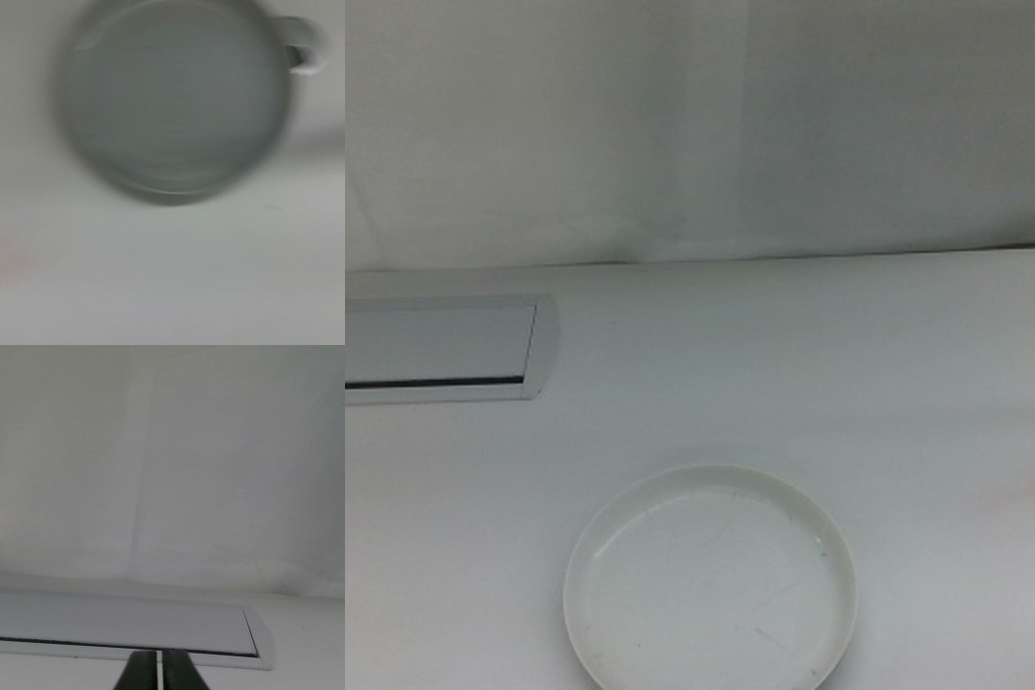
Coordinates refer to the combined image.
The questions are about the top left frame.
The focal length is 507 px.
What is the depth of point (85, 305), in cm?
35.7
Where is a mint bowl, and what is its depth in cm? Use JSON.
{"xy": [173, 96], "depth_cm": 40.7}
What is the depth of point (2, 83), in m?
0.392
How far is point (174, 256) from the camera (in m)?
0.375
